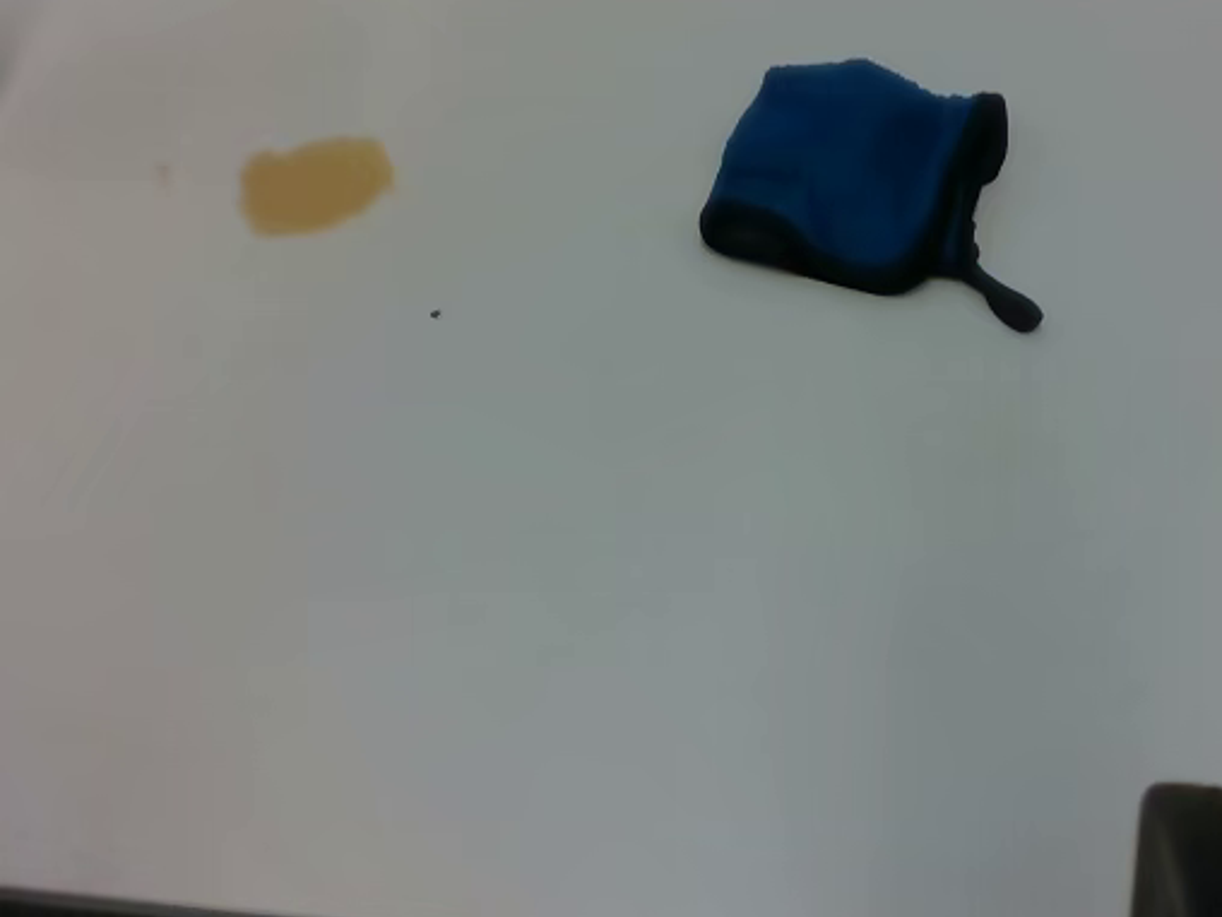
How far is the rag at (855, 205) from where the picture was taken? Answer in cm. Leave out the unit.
61.7
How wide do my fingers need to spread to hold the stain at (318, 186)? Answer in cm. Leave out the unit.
6.5
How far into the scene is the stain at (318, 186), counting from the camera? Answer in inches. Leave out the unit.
25.1
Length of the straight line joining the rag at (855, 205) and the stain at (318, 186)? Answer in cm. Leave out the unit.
23.2
